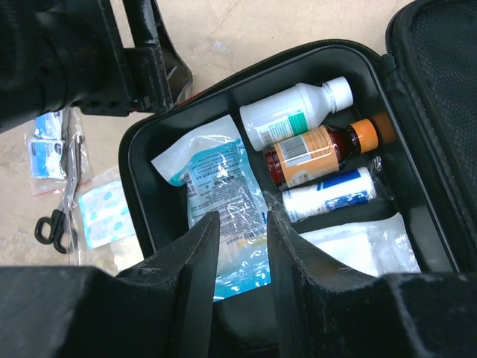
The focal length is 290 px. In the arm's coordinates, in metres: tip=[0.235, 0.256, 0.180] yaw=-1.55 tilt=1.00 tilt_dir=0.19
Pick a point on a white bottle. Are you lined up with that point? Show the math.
White bottle: pixel (285, 115)
Spot straight below the gripper: (280, 216)
Error right in the image ≈ 0.012 m
Error up in the image ≈ 0.089 m
Image right, in the arm's axes = (cos(yaw), sin(yaw)) = (cos(-1.55), sin(-1.55)) = (0.021, -1.000)
Image up, in the arm's axes = (-sin(yaw), cos(yaw)) = (1.000, 0.021)
Move = error right × image right + error up × image up = 0.012 × (0.021, -1.000) + 0.089 × (1.000, 0.021) = (0.089, -0.010) m
Target = tip + move = (0.235, 0.256) + (0.089, -0.010) = (0.324, 0.246) m
Distance to move = √(0.089² + (-0.010)²) = 0.090 m
Lined up (within 0.02 m)? 0.090 ≥ 0.02, so no
